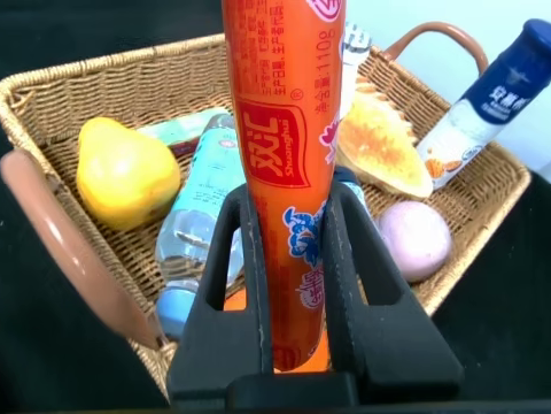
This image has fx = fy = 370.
Q1. Seen from the camera, does reaching the yellow fruit near [125, 173] from its left put the hand between the orange sausage and the yellow fruit near [125, 173]?
A1. no

Q2. From the camera's view, does putting your hand on the left side of the yellow fruit near [125, 173] and pushing move the yellow fruit near [125, 173] toward the orange sausage?
A2. yes

